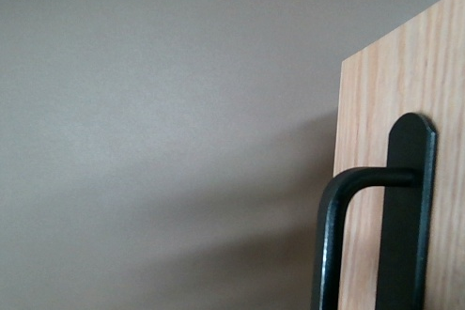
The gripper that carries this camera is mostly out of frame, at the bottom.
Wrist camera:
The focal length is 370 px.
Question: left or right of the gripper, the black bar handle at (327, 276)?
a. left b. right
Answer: b

